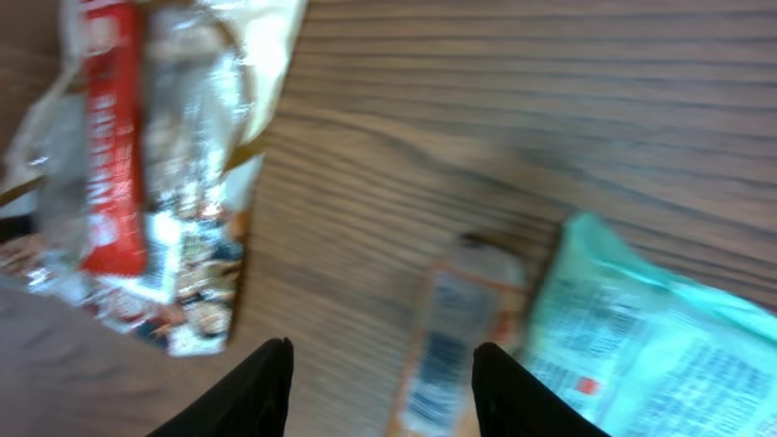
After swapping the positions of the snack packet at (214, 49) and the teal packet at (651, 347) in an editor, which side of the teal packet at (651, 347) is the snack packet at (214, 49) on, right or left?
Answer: Right
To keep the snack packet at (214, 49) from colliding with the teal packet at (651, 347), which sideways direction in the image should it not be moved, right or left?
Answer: Right
